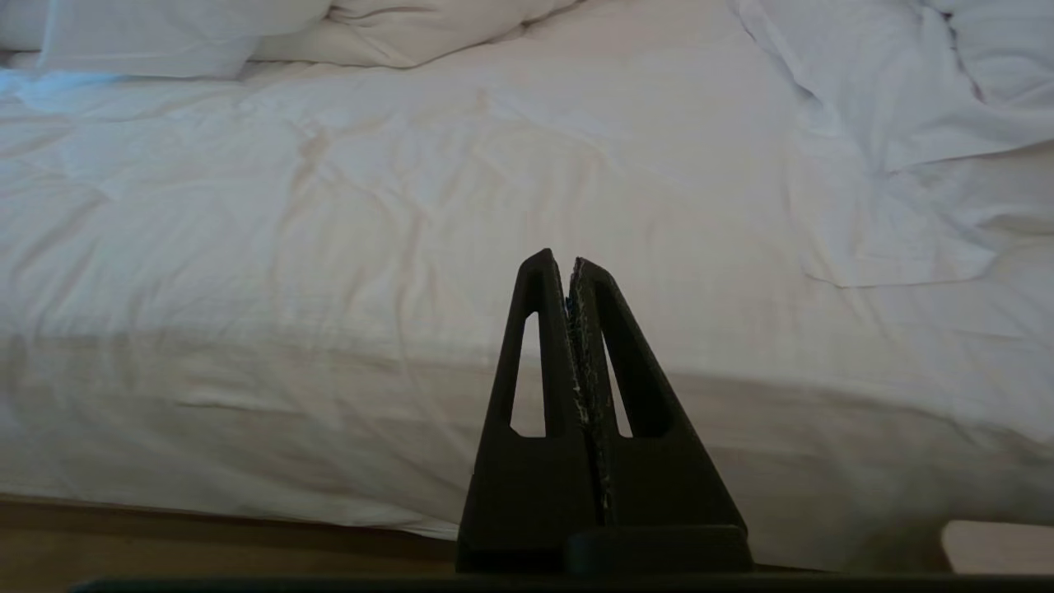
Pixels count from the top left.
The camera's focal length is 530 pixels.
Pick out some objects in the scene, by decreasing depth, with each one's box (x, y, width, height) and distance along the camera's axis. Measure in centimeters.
white pillow: [253, 0, 323, 68], 67.8 cm
white pillow: [731, 0, 323, 171], 44.3 cm
white bed: [0, 0, 1054, 569], 39.1 cm
white blanket: [732, 0, 322, 287], 38.4 cm

